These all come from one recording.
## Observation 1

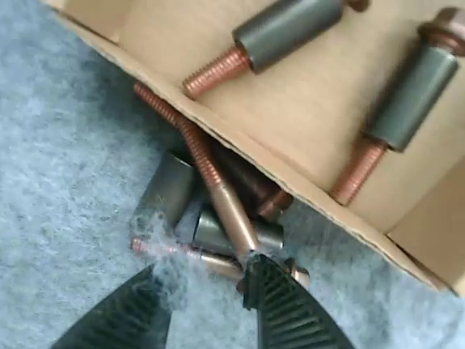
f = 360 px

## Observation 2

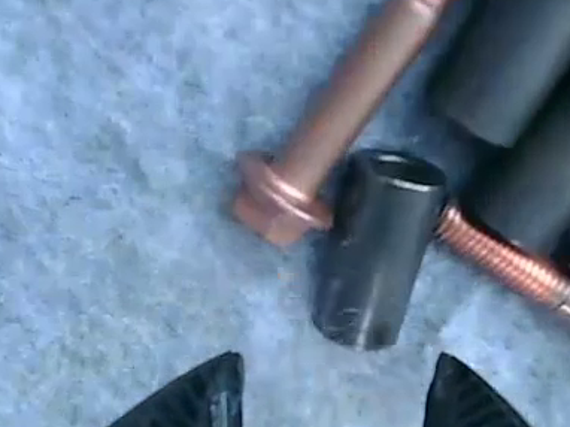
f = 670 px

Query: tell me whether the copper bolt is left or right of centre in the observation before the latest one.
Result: right
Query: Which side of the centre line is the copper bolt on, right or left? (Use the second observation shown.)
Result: right
